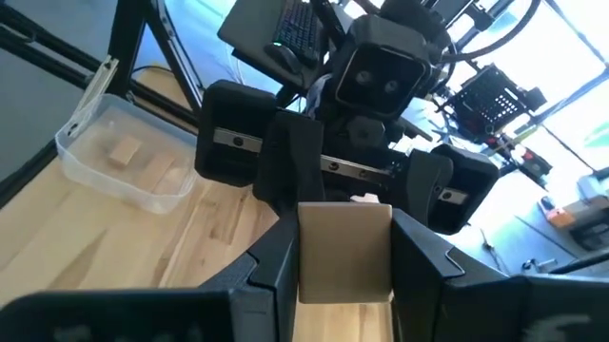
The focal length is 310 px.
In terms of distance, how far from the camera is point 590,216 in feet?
14.58

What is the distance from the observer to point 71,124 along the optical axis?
46.5 centimetres

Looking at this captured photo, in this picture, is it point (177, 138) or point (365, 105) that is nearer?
point (365, 105)

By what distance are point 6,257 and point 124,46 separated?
35.1 centimetres

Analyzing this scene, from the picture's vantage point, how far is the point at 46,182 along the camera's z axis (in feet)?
1.51

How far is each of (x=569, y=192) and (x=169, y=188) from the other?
18.990 ft

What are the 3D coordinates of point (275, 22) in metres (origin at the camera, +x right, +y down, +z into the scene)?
(-0.121, -0.512, 1.058)

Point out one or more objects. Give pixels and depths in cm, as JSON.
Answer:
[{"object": "plain tan cube", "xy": [344, 252], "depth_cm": 9.6}]

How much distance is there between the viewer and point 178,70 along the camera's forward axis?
539 millimetres

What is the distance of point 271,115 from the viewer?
0.18m

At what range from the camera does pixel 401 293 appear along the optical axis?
0.08 metres

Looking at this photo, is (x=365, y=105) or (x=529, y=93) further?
(x=529, y=93)

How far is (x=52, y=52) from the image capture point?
582mm

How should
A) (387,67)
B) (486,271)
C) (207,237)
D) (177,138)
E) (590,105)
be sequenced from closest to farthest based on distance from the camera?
1. (486,271)
2. (387,67)
3. (207,237)
4. (177,138)
5. (590,105)

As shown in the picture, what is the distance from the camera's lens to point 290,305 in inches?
3.08

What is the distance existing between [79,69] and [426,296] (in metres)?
0.74

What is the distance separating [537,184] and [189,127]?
2.97 meters

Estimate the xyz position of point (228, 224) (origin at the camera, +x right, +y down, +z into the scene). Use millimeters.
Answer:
(-159, 105, 602)
